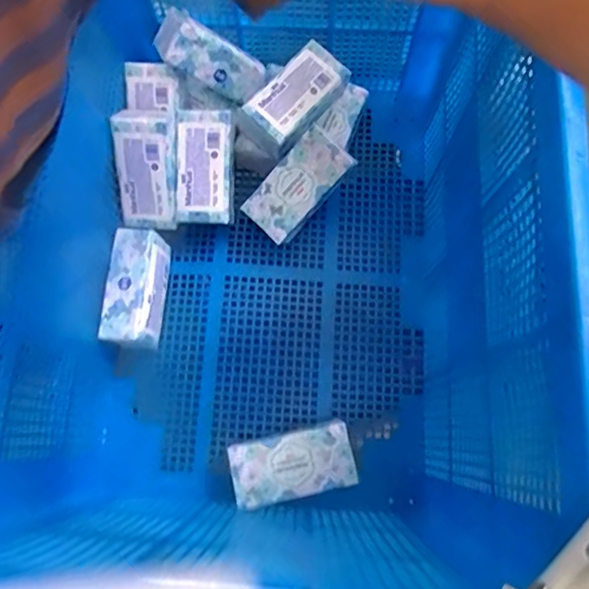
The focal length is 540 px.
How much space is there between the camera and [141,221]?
86.9 cm

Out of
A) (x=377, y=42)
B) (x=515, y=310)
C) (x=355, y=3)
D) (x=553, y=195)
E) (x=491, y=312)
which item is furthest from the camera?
(x=377, y=42)

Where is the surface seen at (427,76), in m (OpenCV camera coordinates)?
(0.220, -0.360, 0.897)

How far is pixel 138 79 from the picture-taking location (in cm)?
82.4

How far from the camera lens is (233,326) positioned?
882 mm

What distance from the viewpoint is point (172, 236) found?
0.903 m

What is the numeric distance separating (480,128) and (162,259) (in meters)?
0.506

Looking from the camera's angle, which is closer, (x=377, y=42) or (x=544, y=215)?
(x=544, y=215)

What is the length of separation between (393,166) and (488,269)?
40.4cm

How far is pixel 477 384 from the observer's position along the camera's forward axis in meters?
0.623

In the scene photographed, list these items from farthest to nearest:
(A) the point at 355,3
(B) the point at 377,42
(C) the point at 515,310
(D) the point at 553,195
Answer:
(B) the point at 377,42 → (A) the point at 355,3 → (C) the point at 515,310 → (D) the point at 553,195

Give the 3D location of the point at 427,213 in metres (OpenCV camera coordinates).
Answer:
(0.229, -0.140, 0.935)

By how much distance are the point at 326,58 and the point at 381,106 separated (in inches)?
6.50

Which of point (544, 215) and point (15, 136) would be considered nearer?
point (15, 136)

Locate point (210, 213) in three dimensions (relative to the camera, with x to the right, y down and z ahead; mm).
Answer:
(-131, -127, 850)

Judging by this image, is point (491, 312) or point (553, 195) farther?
point (491, 312)

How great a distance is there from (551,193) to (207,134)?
53.4 centimetres

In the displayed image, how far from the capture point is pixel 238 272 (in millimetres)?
899

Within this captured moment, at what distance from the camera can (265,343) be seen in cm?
87.4

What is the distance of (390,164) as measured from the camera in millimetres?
943

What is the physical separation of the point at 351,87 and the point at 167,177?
340mm

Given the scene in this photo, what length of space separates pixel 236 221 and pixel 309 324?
21.2 centimetres

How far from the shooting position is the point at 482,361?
61.3 cm
